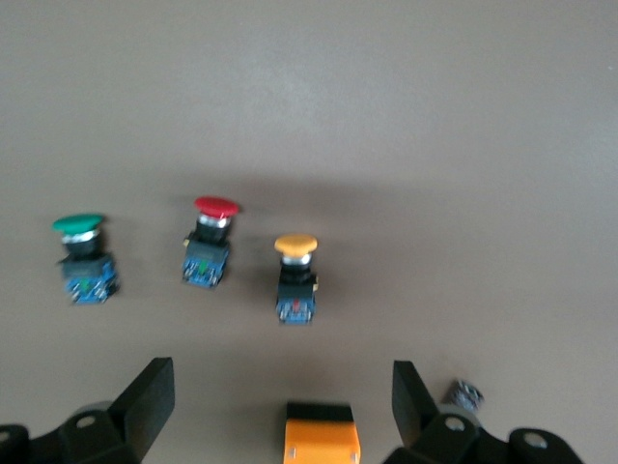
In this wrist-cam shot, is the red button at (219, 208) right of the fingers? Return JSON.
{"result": false}
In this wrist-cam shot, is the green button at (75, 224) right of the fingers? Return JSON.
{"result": false}
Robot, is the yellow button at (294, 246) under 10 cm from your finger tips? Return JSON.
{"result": false}
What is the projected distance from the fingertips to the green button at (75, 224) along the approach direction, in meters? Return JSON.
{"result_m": 0.165}
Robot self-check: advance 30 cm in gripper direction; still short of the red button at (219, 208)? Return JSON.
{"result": false}
